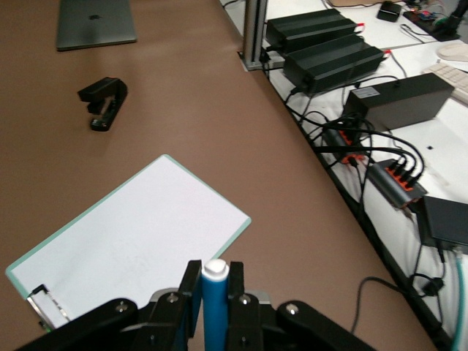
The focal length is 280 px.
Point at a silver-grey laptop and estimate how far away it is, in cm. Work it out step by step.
Position in the image: (90, 23)
Endpoints: (58, 25), (133, 25)
Apparent size = 133 - 58 = 75 px
Actual size: about 21.7 cm
Distance = focal length * actual size / apparent size = 280 * 21.7 / 75 = 81.0 cm
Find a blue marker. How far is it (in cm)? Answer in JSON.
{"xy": [215, 272], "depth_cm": 14.2}
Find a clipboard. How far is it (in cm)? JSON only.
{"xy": [129, 248], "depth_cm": 43.9}
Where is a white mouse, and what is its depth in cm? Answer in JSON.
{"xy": [452, 51], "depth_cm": 85.7}
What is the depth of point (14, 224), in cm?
45.6
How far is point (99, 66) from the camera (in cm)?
72.6
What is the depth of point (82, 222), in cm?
46.1
